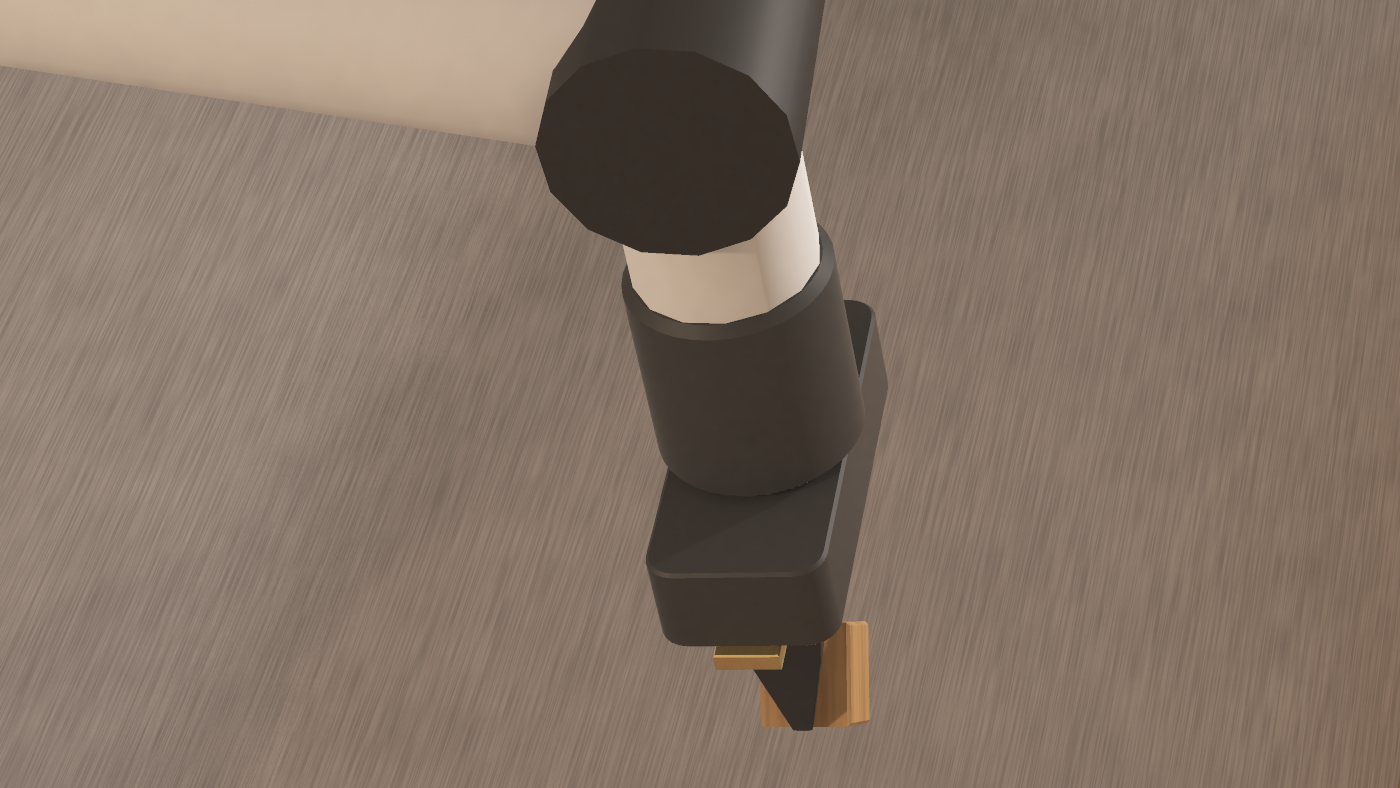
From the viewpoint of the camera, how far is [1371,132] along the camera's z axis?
76.27 inches

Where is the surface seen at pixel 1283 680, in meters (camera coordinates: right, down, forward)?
(0.222, 0.109, 1.687)

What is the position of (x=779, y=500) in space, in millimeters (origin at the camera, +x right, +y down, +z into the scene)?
(23, 31, 1286)

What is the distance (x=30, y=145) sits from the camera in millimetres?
1937

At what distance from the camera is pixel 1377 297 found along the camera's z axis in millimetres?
1854

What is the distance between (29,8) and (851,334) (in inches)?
10.96

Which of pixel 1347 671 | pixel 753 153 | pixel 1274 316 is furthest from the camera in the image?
pixel 1274 316

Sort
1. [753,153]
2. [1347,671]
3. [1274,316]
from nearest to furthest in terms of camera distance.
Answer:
1. [753,153]
2. [1347,671]
3. [1274,316]

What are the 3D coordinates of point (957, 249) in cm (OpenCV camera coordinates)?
(10.9, -6.1, 188.0)

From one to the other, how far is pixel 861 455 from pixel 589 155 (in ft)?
0.540

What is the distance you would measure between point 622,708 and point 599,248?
0.272m

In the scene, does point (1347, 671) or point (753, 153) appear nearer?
point (753, 153)

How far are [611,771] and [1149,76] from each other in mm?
482

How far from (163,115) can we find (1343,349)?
527 mm

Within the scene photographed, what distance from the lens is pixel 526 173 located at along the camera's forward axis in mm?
1920

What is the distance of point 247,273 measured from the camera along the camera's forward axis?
6.138ft

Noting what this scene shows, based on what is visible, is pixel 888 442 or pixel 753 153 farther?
pixel 888 442

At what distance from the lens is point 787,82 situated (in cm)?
119.0

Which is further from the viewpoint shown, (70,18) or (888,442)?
(888,442)

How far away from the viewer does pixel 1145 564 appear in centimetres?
173.5

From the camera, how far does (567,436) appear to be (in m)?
1.793

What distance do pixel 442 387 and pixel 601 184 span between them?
2.029 ft

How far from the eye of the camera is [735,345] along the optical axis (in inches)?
49.16
